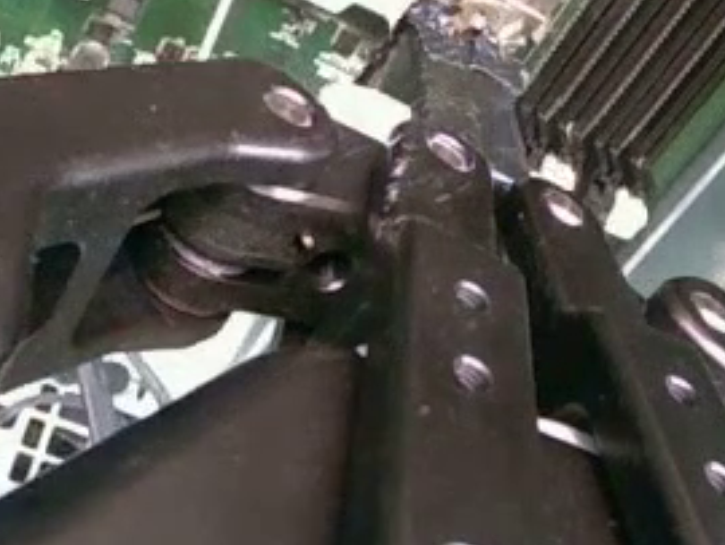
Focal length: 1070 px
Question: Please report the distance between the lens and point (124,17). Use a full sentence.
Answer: Along the camera's viewing axis, point (124,17) is 23.7 cm out.

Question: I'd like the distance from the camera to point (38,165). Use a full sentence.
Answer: The range from the camera to point (38,165) is 8.4 cm.

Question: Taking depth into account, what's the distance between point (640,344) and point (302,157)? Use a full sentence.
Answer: The vector from point (640,344) to point (302,157) has a length of 3.7 cm.

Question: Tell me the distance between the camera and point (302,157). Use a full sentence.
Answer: The depth of point (302,157) is 10.6 cm.

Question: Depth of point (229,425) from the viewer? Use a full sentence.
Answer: Point (229,425) appears at a camera distance of 7.5 cm.

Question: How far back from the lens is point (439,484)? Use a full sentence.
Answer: The distance between the camera and point (439,484) comes out to 7.1 cm.

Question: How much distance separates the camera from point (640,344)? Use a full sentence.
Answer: The scene depth at point (640,344) is 10.0 cm.

